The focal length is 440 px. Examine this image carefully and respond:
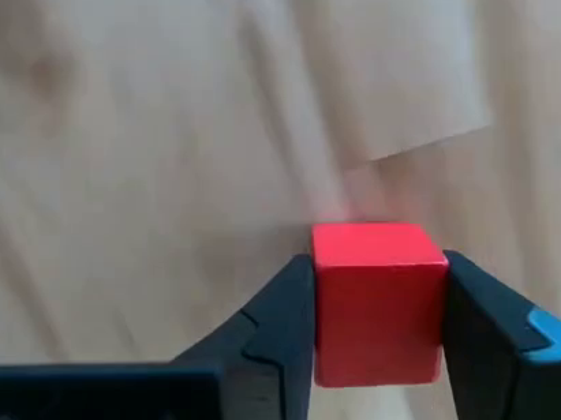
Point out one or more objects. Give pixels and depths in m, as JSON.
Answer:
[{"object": "small red wooden cube", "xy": [378, 302], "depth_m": 0.093}]

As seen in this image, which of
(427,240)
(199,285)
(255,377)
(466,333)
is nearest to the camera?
(255,377)

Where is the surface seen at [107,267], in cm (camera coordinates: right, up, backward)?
(-4.7, -1.6, -12.8)

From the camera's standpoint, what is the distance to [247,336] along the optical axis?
6.7 cm

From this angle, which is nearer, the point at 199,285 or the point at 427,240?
the point at 427,240

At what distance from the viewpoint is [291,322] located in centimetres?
7.6

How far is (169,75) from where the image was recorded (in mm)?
115

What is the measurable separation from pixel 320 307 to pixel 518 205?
0.069 metres

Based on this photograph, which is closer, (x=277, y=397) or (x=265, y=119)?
(x=277, y=397)

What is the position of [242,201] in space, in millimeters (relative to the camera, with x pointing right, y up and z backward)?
(-10, 3, -122)

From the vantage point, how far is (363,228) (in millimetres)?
116

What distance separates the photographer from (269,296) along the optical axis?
8.2 centimetres

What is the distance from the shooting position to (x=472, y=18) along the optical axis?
0.357ft

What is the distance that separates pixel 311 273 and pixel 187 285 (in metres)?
0.047

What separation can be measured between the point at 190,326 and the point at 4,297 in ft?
0.167

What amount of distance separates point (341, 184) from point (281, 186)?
1.6 cm

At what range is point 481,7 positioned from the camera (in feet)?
0.355

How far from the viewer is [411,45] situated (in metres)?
0.111
